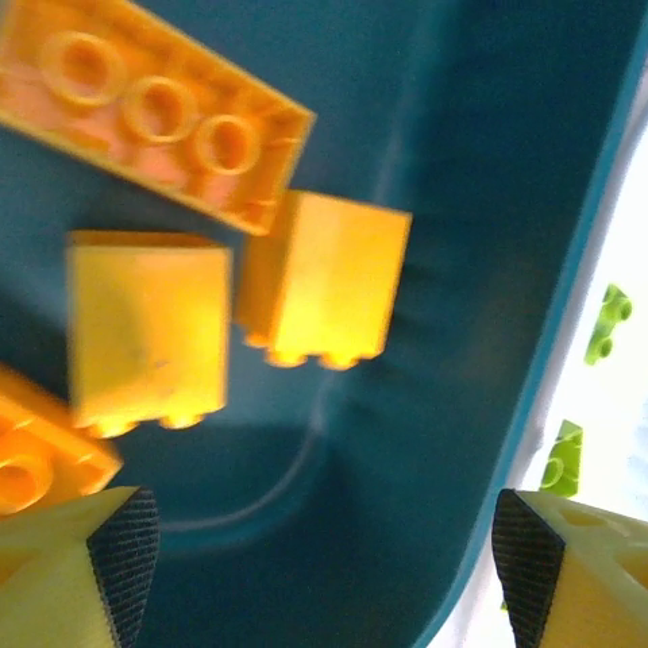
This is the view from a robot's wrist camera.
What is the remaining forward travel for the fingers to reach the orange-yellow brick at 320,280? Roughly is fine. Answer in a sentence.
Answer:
Along the gripper's pointing direction, the orange-yellow brick at 320,280 lies ahead of the fingertips by 5 centimetres.
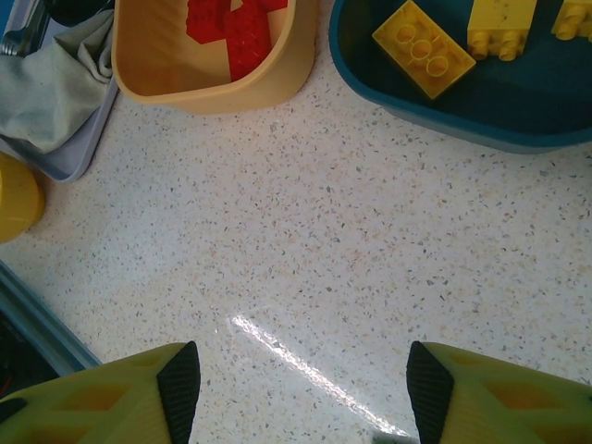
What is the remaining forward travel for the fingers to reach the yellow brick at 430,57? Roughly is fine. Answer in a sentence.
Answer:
Along the gripper's pointing direction, the yellow brick at 430,57 lies ahead of the fingertips by 18 centimetres.
